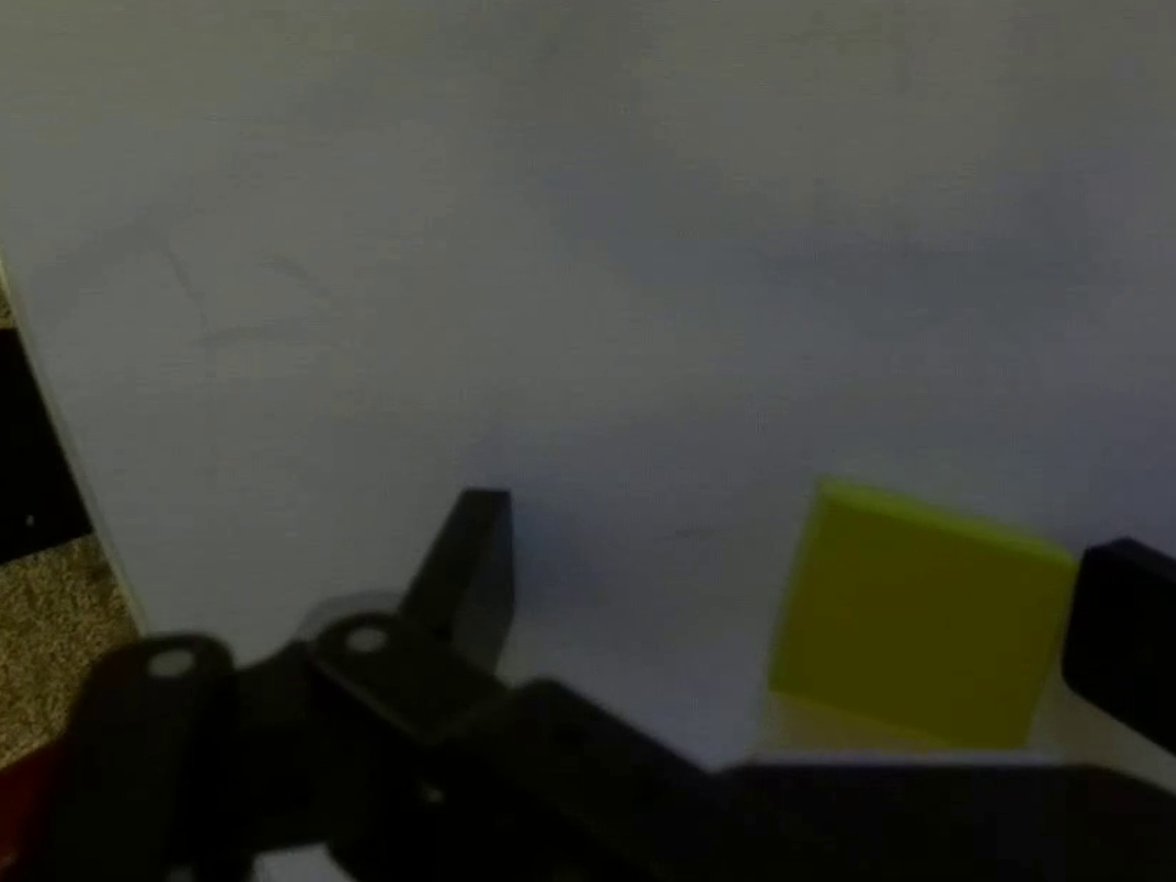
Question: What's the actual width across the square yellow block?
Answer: About 3.5 cm.

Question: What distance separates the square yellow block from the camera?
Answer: Somewhere near 13.9 cm.

